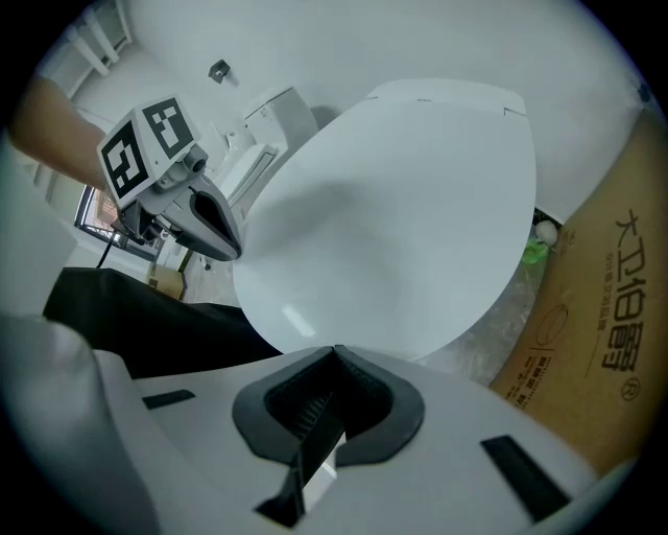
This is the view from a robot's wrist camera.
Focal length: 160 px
(1) hey which is further back, the spot at pixel (232, 291) or the spot at pixel (245, 180)
Solution: the spot at pixel (232, 291)
(2) Tell me how far it is between the spot at pixel (229, 293) and the spot at pixel (247, 145).
Solution: 137.0 cm
(3) Estimate how far from the lens the spot at pixel (312, 356) is.
Solution: 9.1 cm
(4) Depth of the spot at pixel (263, 206) from the viewer?
Solution: 20.5 cm
(5) How far does the spot at pixel (229, 293) lie from the point of view of this shot?
Solution: 110.5 cm
